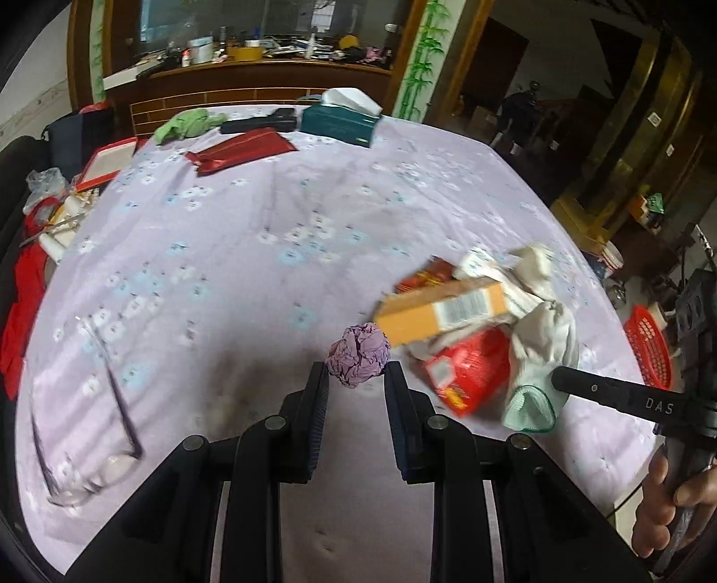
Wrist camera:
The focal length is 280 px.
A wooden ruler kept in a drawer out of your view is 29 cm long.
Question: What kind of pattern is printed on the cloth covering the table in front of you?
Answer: Blue and white flowers

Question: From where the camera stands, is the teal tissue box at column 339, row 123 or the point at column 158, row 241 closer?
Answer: point at column 158, row 241

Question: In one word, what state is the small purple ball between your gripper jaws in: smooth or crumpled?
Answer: Crumpled

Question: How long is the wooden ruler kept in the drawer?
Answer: 29 cm

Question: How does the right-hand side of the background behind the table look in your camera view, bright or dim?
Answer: The background on the right-hand side behind the table looks dim and shadowy.

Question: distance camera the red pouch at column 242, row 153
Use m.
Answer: 0.36

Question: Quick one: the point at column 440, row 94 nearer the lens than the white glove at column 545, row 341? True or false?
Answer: False.

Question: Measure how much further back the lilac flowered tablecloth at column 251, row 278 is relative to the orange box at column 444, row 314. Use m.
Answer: 0.05

